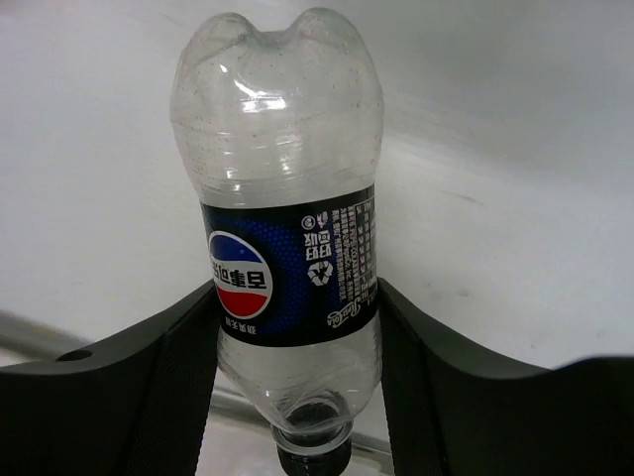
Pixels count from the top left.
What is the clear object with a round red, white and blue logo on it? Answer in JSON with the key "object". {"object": "plastic Pepsi bottle"}
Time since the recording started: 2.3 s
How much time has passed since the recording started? 2.3 seconds have passed since the recording started.
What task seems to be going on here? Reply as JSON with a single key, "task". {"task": "gripping an upside-down plastic bottle"}
Which is at less depth: the surface at x=111, y=64 or the dark-label bottle at x=287, y=198? the dark-label bottle at x=287, y=198
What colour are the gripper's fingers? The gripper's fingers are black.
Give the range difference of the surface at x=61, y=239 relative to the surface at x=174, y=26. 3.5 centimetres
